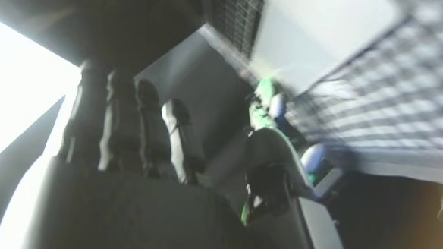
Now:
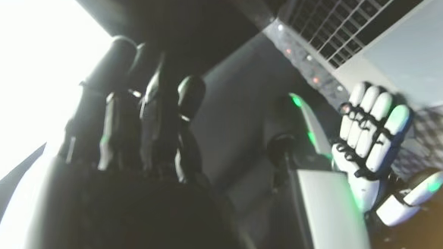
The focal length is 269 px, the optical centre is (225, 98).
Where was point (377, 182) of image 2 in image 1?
hidden
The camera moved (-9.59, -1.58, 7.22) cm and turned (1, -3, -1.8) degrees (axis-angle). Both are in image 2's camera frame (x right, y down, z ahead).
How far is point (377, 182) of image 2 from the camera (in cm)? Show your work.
Same point in image 1: hidden, so can't triangulate
Estimated depth ≈ 28.6 cm
